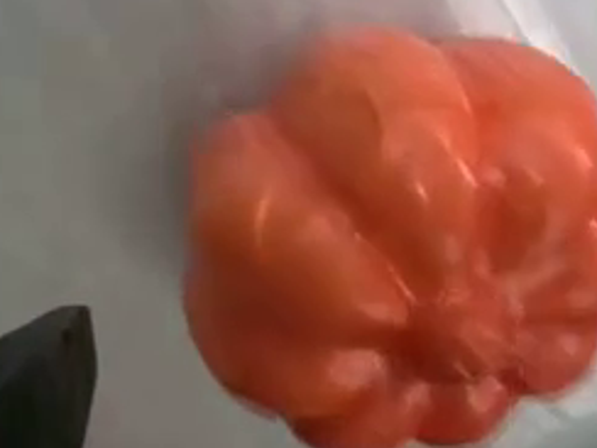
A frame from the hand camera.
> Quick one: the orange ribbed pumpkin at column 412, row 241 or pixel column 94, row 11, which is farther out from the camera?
Pixel column 94, row 11
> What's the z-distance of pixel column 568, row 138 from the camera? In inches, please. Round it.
Approx. 5 inches
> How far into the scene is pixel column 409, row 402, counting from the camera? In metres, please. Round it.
Approx. 0.12 metres
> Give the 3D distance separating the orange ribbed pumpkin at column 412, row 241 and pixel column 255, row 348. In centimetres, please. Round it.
Approx. 3 centimetres
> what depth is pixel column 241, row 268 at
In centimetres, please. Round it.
Approx. 12 centimetres
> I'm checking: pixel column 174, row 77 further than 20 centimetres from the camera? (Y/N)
N
